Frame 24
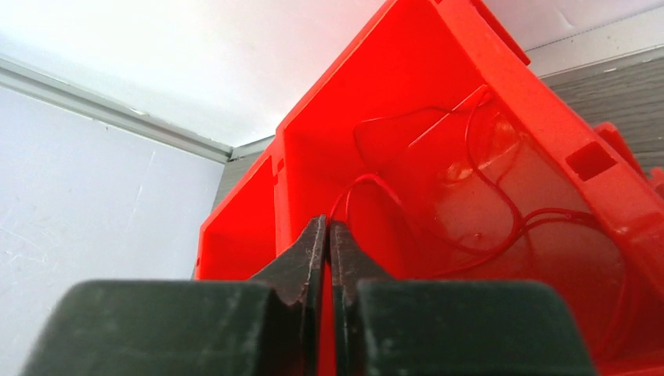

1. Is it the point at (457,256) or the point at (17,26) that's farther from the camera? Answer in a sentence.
The point at (17,26) is further.
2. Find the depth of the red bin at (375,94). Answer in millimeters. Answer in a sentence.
I'd say 185 mm.
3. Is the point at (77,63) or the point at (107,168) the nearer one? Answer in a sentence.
It looks like the point at (77,63) is nearer.
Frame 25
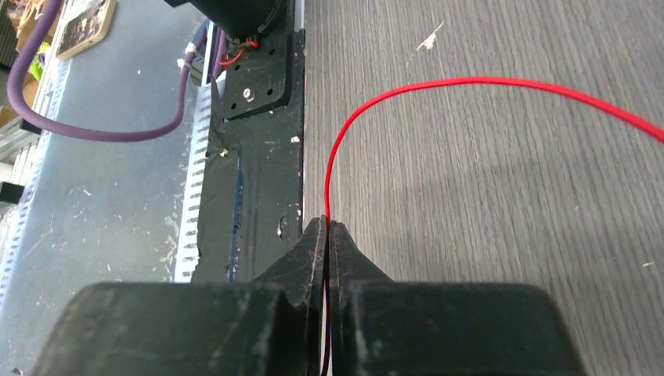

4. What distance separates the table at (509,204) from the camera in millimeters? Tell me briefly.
Looks like 171 mm.
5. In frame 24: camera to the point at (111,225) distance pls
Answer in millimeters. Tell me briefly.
Estimated at 528 mm.
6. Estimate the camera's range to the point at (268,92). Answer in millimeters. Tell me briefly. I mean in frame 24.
Estimated at 341 mm.
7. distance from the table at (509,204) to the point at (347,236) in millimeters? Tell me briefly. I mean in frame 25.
99 mm or so.
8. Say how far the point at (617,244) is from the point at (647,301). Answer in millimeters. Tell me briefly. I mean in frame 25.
Just about 24 mm.
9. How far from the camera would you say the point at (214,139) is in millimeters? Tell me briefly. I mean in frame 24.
Approximately 578 mm.
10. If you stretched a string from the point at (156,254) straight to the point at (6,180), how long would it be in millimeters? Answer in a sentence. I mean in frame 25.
It's about 467 mm.
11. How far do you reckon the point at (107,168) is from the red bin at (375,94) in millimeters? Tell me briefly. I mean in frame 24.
About 508 mm, straight-line.
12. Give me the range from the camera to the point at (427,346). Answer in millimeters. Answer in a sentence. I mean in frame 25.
The point at (427,346) sits about 31 mm away.
